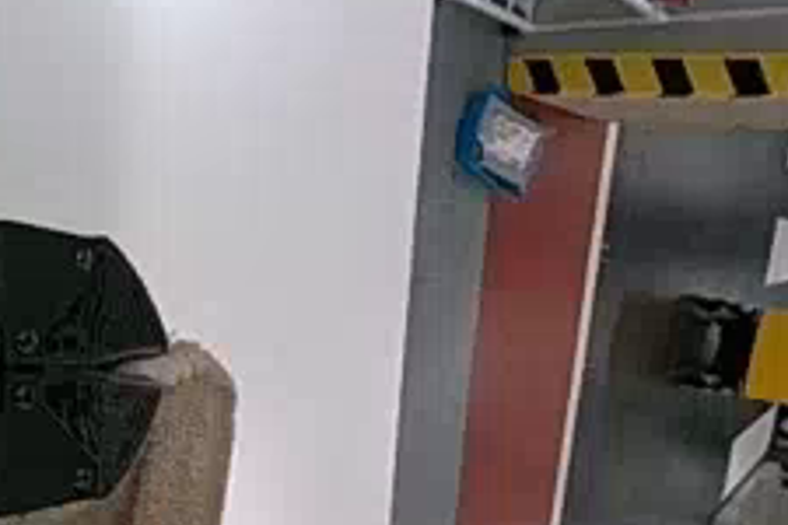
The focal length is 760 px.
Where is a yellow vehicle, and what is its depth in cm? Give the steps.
Location: (761, 355)
Endpoints: (746, 398), (761, 312)
Size in the image = √((761 - 746)² + (398 - 312)²) = 87 px
Actual size ≈ 52.4 cm
Distance = focal length · actual size / size in the image = 760 · 52.4 / 87 = 457.7 cm
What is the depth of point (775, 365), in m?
4.399
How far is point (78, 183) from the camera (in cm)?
40.5
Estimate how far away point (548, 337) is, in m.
2.899
